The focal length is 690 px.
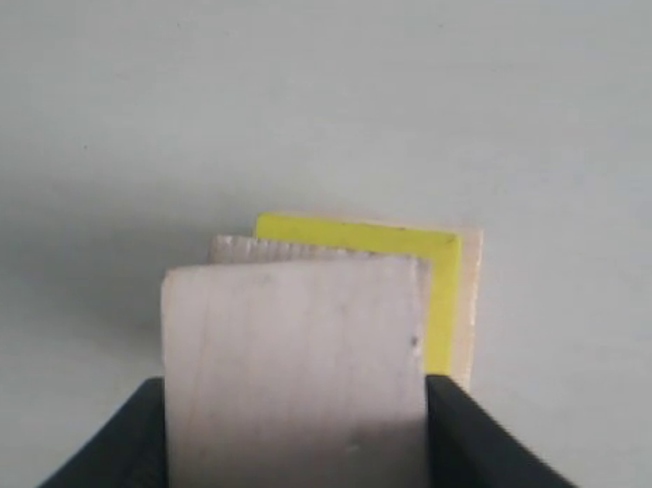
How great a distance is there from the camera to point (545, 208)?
33.0cm

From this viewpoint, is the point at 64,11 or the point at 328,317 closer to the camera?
the point at 328,317

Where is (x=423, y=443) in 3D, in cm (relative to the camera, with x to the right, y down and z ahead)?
(1.4, 2.9, 10.3)

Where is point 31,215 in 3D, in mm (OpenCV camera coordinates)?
(-159, -15, 368)

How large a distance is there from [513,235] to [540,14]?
0.11 metres

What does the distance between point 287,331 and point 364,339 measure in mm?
12

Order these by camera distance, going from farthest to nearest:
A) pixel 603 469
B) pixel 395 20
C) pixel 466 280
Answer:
pixel 395 20
pixel 603 469
pixel 466 280

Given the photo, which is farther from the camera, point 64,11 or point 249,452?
point 64,11

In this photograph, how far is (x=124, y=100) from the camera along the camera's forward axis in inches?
14.32

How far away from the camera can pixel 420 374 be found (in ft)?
0.35

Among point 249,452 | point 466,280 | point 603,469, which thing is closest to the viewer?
point 249,452

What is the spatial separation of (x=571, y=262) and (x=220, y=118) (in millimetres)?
184

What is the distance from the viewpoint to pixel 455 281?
0.649ft

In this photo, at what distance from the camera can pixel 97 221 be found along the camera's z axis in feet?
1.19

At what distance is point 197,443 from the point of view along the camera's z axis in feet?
0.36

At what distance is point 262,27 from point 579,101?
159 mm

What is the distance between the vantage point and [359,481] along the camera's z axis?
107 mm

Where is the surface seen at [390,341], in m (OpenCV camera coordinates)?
(0.010, 0.015, 0.108)

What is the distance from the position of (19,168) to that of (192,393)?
0.999ft

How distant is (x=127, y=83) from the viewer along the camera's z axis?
0.36 metres

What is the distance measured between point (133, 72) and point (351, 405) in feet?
0.99

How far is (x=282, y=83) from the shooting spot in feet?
1.15

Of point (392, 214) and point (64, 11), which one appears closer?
point (392, 214)
